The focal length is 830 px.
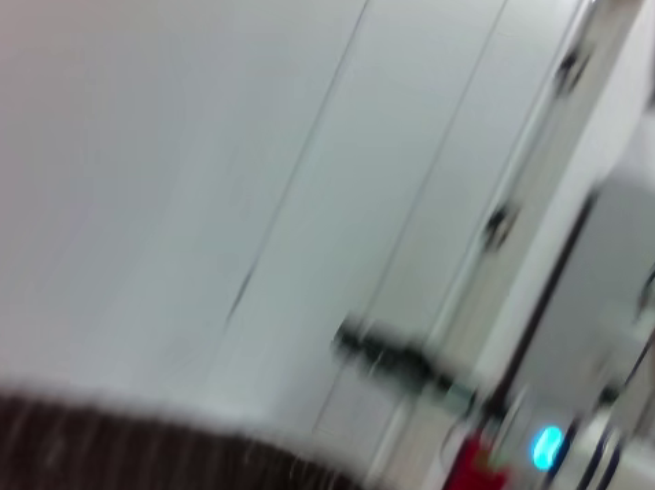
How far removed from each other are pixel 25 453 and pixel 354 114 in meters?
0.361

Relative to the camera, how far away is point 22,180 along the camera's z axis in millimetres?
386

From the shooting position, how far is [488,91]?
0.910 meters

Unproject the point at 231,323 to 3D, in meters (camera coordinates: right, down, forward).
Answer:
(-0.070, 0.057, 0.604)

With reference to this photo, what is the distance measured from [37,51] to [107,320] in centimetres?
16.9

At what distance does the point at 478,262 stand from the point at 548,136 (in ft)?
0.663

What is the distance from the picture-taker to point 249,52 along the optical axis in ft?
1.640

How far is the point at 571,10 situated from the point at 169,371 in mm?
763

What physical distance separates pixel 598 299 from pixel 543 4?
1286 mm

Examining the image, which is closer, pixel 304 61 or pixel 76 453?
pixel 76 453

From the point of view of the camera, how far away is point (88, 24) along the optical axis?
0.386 meters

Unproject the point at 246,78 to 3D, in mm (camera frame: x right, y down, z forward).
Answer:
(-49, -100, 507)

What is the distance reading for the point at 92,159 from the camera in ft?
1.378

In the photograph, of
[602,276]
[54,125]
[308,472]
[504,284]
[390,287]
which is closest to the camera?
[54,125]

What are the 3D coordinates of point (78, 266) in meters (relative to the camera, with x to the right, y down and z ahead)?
(-0.131, 0.012, 0.441)

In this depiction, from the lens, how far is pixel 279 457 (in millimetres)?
524

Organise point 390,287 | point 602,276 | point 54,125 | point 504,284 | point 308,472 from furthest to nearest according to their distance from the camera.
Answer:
point 602,276 → point 504,284 → point 390,287 → point 308,472 → point 54,125

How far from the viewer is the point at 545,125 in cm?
118.2

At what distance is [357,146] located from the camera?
676 millimetres

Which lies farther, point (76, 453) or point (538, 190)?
point (538, 190)

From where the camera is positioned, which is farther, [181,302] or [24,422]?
[181,302]

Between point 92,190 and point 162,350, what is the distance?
0.146 m

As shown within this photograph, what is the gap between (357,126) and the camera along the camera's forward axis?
0.663 metres
